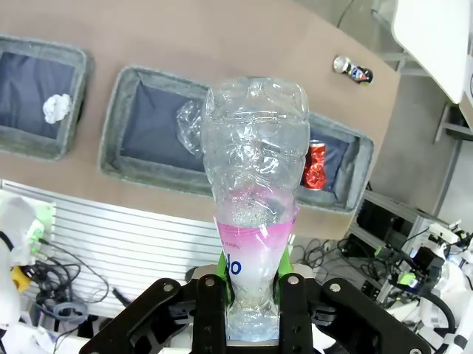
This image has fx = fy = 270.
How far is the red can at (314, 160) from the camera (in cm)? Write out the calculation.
Actual span ≈ 13.2 cm
Endpoints: (314, 139), (314, 189)
Span in the image = 189 − 139 = 50 px
Depth = focal length × actual span ÷ span in the image = 270 × 13.2 ÷ 50 = 71.3 cm
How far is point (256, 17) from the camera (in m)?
0.54
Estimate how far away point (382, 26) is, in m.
1.68
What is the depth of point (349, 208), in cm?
71.1
